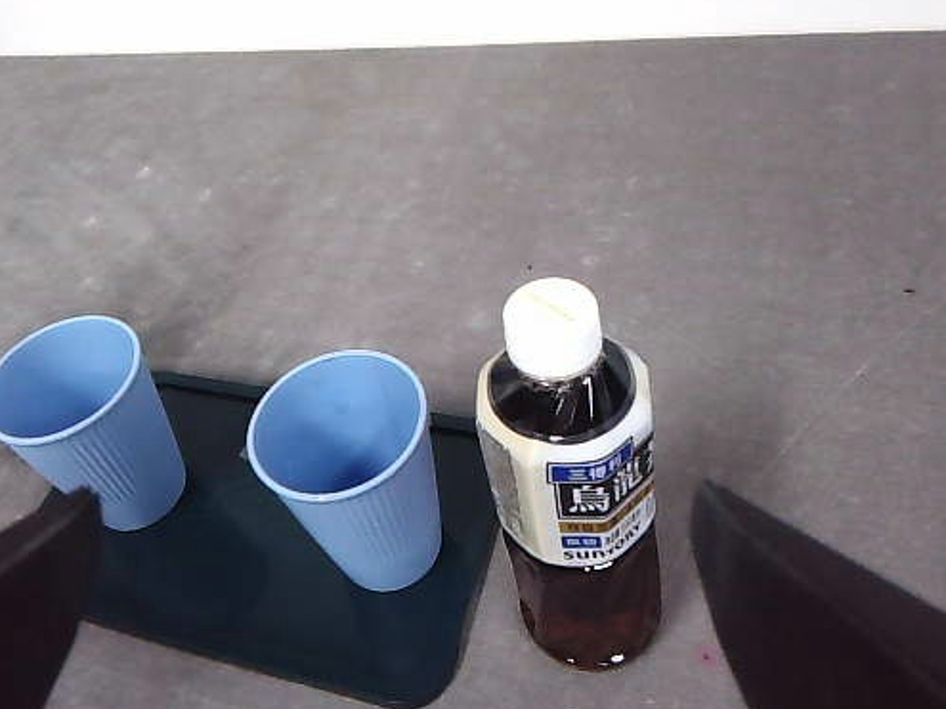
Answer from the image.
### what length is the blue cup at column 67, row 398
Lengthwise, the blue cup at column 67, row 398 comes in at around 119 millimetres.

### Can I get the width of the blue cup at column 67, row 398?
The width across the blue cup at column 67, row 398 works out to 77 millimetres.

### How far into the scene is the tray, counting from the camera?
The tray is at a depth of 458 millimetres.

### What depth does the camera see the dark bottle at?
Along the camera's viewing axis, the dark bottle is 280 millimetres out.

